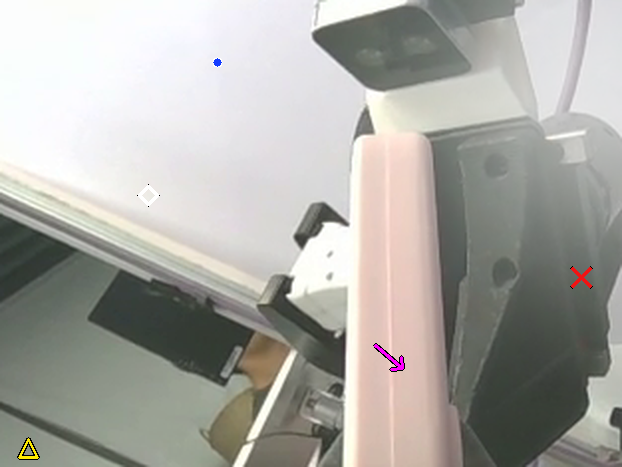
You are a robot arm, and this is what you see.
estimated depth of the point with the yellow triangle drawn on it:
318.6 centimeters.
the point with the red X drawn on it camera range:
25.9 centimeters.
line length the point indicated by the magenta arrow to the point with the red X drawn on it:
18.6 centimeters.
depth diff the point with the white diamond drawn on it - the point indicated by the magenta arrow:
85.7 centimeters.
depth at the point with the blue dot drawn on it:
86.0 centimeters.
